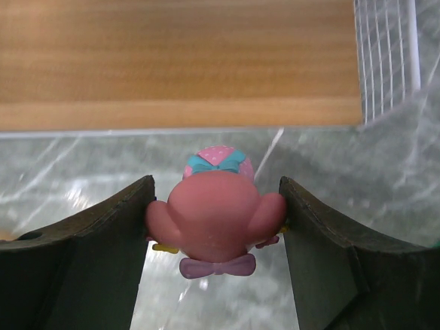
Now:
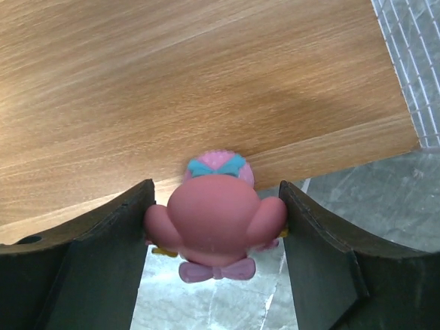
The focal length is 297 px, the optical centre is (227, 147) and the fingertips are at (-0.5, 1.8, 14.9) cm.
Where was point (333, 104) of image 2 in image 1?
[310, 79]
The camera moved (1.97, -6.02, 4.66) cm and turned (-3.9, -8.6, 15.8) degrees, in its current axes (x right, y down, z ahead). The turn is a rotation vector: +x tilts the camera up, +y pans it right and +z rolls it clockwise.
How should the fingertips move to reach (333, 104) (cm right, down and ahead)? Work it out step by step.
Match in image 1: (310, 79)
Lens distortion: small
With the camera's turn undone = (310, 79) rotated by (3.9, 8.6, -15.8) degrees = (336, 25)
Shift in y = 25 - 104 = -79 px
Pixels from centre = 25 - 147 = -122 px
Depth = (focal length · move down - pixels from centre · move ahead) / shift = (297 · (-6.02) - (-122) · 4.66) / (-79) = (-1787.94 - (-568.52)) / (-79) = -1219.42 / (-79) = 15.4 cm
Right of the camera = (x - centre x) · depth / focal length = (333 - 227) · 15.4 / 297 = 5.5 cm
Down from the camera = (y - centre y) · depth / focal length = (104 - 147) · 15.4 / 297 = -2.2 cm
Offset = (right, down, depth) - fingertips = (5.5, -2.2, 15.4) - (-0.5, 1.8, 14.9) = (6.0, -4.0, 0.5) cm
Between the fingers? no
